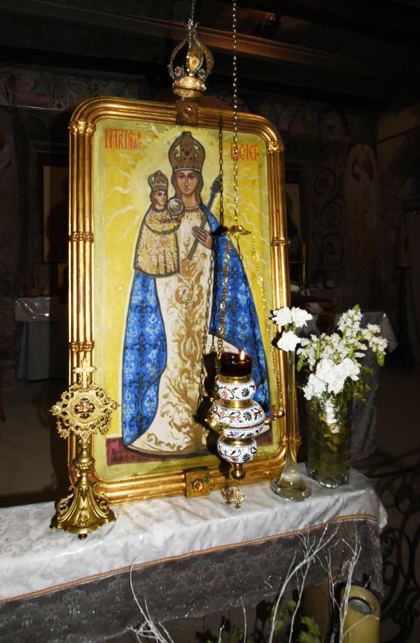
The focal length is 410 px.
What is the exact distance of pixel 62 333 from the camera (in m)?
6.06

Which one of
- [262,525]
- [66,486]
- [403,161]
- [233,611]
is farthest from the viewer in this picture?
[403,161]

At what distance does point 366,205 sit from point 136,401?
7.45 metres

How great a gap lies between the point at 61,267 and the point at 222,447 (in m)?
6.89

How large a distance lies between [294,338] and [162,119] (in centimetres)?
91

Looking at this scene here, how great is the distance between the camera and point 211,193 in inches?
62.5

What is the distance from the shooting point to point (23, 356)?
5973 millimetres

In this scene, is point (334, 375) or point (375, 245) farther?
point (375, 245)

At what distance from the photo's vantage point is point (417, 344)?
7.28 metres

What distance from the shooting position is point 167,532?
1.27m

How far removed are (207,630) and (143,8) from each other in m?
5.24

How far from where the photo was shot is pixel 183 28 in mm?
4555

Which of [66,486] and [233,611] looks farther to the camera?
[66,486]

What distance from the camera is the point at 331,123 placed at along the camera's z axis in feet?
23.5

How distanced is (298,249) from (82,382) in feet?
26.3

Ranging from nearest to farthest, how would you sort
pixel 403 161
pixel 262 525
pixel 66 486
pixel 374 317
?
pixel 262 525 < pixel 66 486 < pixel 374 317 < pixel 403 161

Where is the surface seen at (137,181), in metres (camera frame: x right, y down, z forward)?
(-0.26, -0.50, 1.49)

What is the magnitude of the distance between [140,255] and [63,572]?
101cm

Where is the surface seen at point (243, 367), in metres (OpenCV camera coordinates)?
(0.10, 0.14, 1.27)

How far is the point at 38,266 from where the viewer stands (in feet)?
24.9

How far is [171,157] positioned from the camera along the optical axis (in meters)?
1.52

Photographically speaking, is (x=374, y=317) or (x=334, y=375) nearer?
(x=334, y=375)

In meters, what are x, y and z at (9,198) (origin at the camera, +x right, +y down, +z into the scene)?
(-2.80, -1.71, 5.77)
